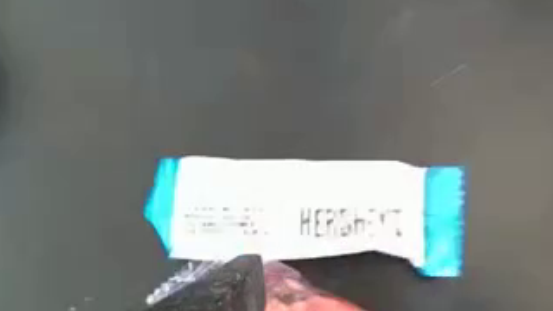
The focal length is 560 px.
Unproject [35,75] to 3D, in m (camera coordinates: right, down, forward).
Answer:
(-0.080, -0.027, 0.207)

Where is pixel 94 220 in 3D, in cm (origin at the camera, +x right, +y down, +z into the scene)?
(-5.7, 2.1, 19.1)

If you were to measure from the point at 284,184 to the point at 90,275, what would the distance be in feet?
0.224

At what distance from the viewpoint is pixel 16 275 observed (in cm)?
19.1

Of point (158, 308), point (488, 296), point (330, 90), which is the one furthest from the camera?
point (330, 90)

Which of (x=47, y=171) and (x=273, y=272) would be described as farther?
(x=47, y=171)

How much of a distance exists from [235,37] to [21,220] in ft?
0.301

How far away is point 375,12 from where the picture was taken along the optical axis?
194mm

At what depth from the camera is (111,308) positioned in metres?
0.183

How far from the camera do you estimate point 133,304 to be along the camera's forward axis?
0.183 metres

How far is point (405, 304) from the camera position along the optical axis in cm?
16.9

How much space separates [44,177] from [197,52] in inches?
2.54

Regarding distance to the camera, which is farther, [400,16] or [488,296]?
[400,16]

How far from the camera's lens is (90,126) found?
199mm

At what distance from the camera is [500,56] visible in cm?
18.4

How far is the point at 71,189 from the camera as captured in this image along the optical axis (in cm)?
19.5

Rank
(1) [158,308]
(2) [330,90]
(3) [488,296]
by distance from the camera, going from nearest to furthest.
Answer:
(1) [158,308] < (3) [488,296] < (2) [330,90]

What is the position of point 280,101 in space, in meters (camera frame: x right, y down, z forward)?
(0.002, -0.018, 0.192)

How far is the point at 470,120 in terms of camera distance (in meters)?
0.180

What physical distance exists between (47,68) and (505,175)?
0.158m

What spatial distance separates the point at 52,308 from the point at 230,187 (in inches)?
2.67

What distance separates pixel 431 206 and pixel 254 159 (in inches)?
2.34
